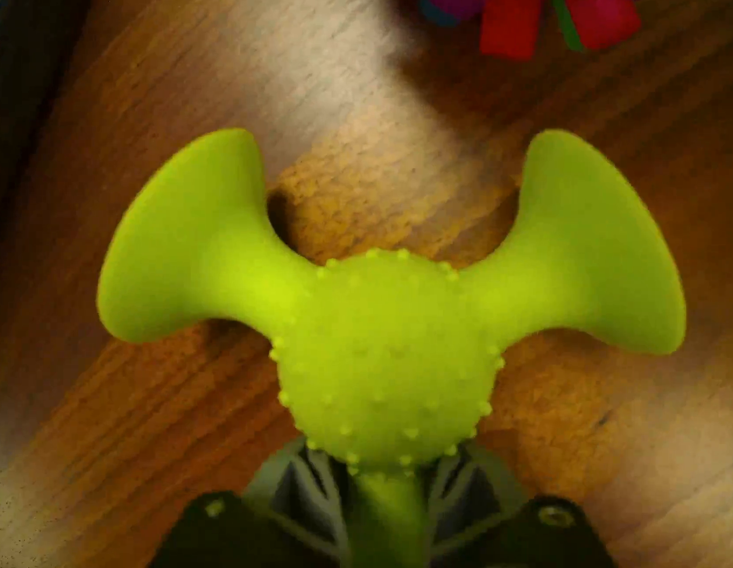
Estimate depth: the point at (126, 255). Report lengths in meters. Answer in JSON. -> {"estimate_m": 0.080}
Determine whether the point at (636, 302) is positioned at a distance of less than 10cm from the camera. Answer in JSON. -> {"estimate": true}
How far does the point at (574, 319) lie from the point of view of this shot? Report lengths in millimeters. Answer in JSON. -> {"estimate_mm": 89}
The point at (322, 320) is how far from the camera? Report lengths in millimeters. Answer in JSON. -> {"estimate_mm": 88}
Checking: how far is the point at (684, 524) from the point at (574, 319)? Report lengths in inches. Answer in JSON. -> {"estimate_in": 3.4}
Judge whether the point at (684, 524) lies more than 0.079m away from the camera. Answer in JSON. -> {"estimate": true}
